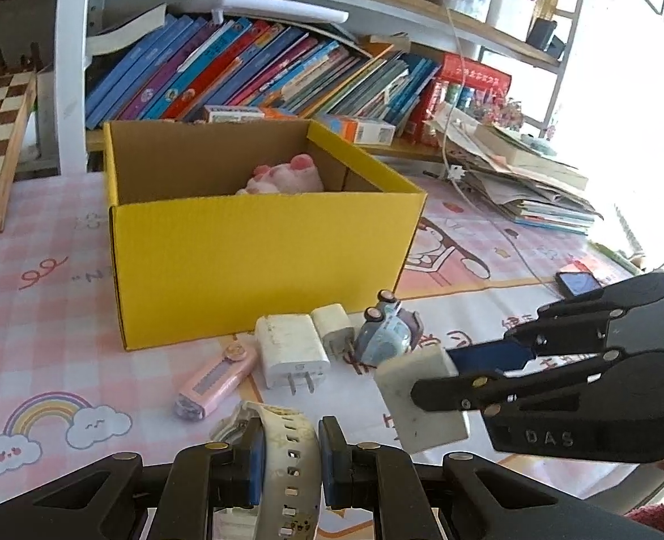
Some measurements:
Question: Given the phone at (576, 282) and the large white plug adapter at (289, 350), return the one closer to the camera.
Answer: the large white plug adapter

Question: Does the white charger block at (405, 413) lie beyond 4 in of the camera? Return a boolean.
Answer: true

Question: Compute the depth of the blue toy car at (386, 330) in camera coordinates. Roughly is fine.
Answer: around 31 cm

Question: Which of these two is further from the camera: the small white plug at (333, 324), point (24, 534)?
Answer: the small white plug at (333, 324)

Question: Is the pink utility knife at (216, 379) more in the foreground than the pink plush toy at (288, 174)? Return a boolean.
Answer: true

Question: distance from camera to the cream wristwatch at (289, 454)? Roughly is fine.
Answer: around 11 cm

